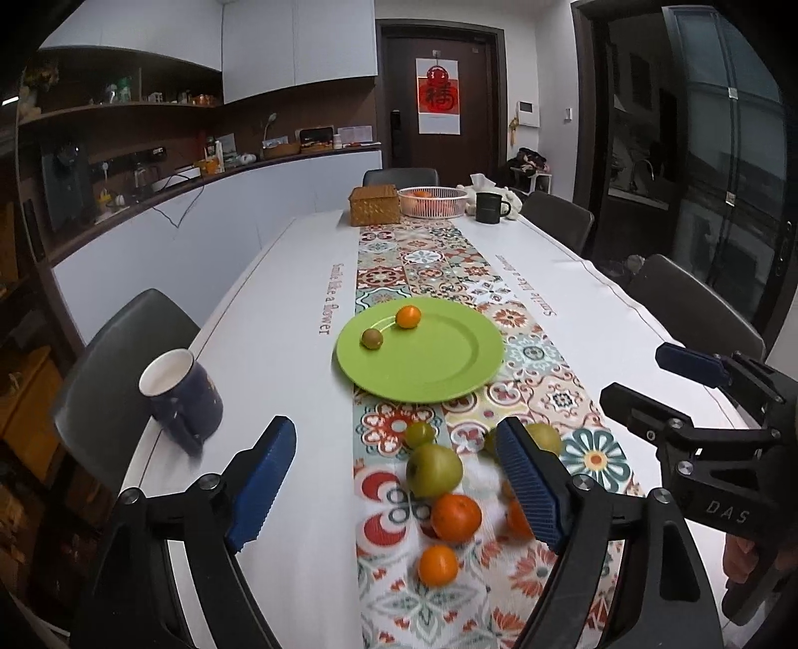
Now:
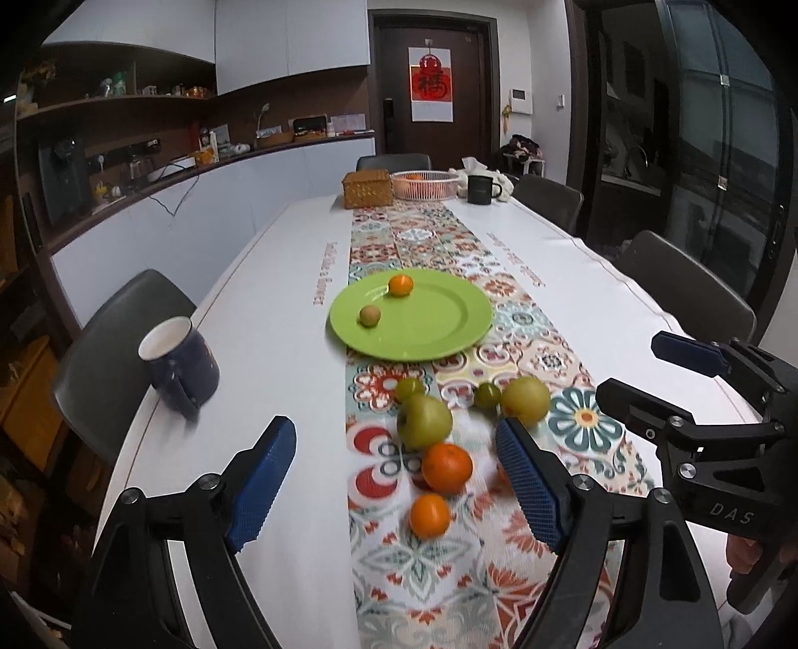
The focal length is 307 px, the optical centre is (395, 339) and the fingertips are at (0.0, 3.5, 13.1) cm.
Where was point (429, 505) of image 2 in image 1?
[437, 555]
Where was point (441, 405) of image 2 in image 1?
[451, 453]
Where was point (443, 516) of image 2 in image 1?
[450, 565]
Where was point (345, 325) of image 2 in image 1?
[352, 359]
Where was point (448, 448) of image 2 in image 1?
[458, 499]
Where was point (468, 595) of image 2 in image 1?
[472, 638]
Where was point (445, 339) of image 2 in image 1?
[455, 377]
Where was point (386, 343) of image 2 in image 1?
[394, 381]
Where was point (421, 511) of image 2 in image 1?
[429, 560]
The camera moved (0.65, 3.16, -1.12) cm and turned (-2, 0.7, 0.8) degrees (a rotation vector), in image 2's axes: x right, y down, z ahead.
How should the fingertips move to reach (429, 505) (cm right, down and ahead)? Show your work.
In image 1: (437, 555)
Lens distortion: too large to triangulate
Estimated depth ≈ 19.5 cm
Right of the camera ≈ 2.4 cm
Down from the camera ≈ 11.9 cm
From the fingertips = (right, down, depth) - fingertips = (2.4, 11.9, 19.5) - (0.0, 3.5, 13.1) = (2.4, 8.4, 6.4) cm
If I closed now, would that point be between the fingertips? no
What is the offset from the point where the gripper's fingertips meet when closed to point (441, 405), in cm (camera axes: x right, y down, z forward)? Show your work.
In image 1: (451, 453)
Lens distortion: too large to triangulate
Estimated depth ≈ 25.1 cm
Right of the camera ≈ 3.9 cm
Down from the camera ≈ 5.5 cm
From the fingertips = (right, down, depth) - fingertips = (3.9, 5.5, 25.1) - (0.0, 3.5, 13.1) = (3.9, 2.0, 12.0) cm
If I closed now, would that point be between the fingertips? no
